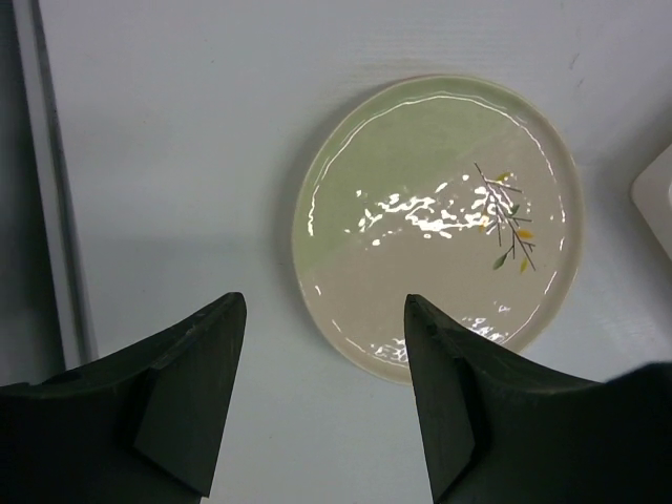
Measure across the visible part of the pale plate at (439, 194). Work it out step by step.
True span ≈ 20.7 cm
Edge pixels: (295, 265), (577, 180)
Apparent span = √((577 - 295)² + (265 - 180)²) = 295 px
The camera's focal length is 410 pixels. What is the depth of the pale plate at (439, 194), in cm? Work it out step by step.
Depth = focal length × true span / apparent span = 410 × 20.7 / 295 = 28.8 cm
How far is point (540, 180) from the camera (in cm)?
28.5
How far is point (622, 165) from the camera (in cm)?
31.3
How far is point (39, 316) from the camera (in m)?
0.264
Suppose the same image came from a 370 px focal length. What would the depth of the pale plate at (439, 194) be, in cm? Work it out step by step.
Depth = focal length × true span / apparent span = 370 × 20.7 / 295 = 26.0 cm
